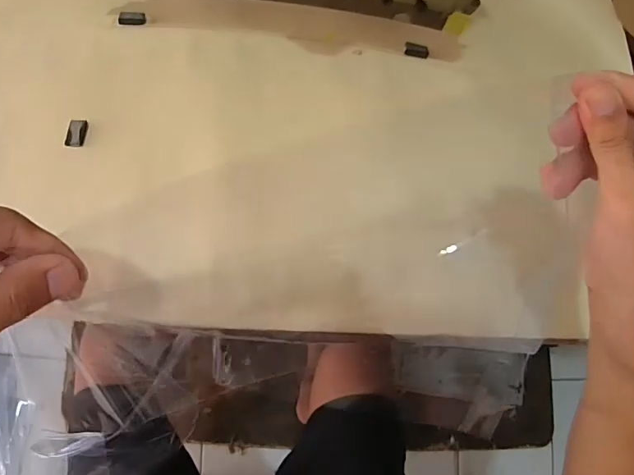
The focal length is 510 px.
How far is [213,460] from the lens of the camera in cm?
104.9

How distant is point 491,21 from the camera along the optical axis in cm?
54.6

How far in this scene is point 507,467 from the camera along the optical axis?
46.44 inches

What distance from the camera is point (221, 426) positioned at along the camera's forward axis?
1.07 m

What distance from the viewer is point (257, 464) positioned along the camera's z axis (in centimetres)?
106.7

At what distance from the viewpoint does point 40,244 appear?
18.5 cm
